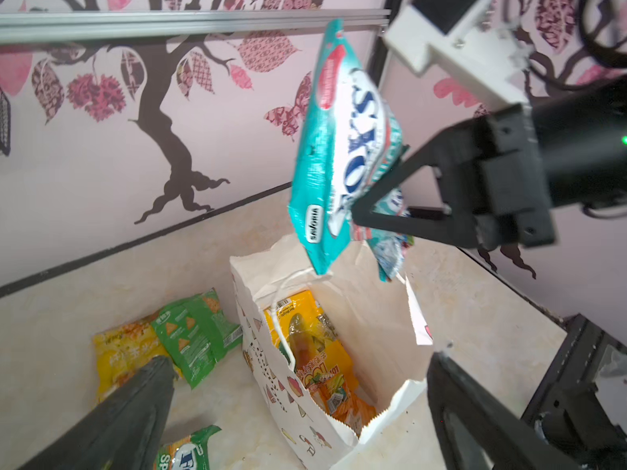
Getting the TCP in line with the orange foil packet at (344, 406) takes 2.8 inches to the right and 12.2 inches down.
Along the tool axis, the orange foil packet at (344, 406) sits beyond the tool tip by 6.7 inches.
